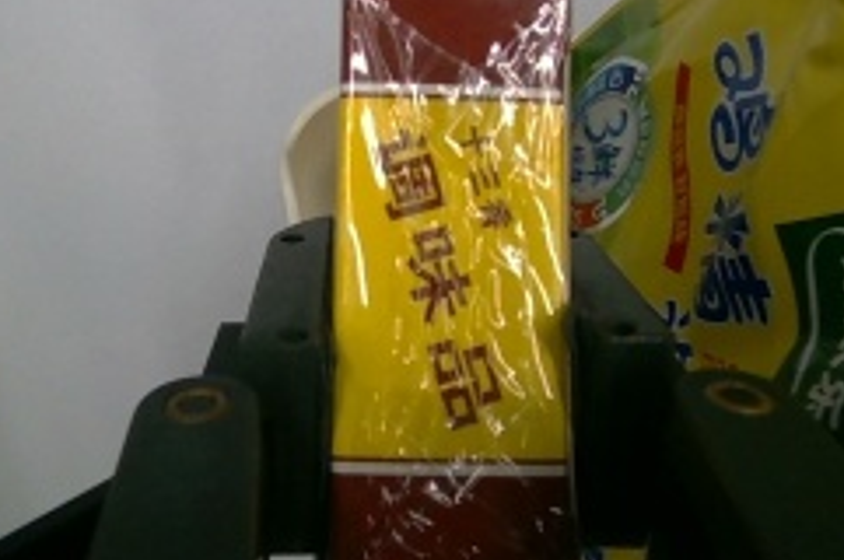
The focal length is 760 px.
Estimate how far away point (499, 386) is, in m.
0.080
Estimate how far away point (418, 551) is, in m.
0.078
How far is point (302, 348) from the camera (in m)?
0.074
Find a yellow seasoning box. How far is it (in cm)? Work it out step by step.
Pixel: (450, 512)
Opposite edges: (337, 287), (565, 287)
Apparent span = 565 - 337 = 228 px
Real span ~ 2.4 cm
Depth = focal length * real span / apparent span = 760 * 2.4 / 228 = 8.0 cm
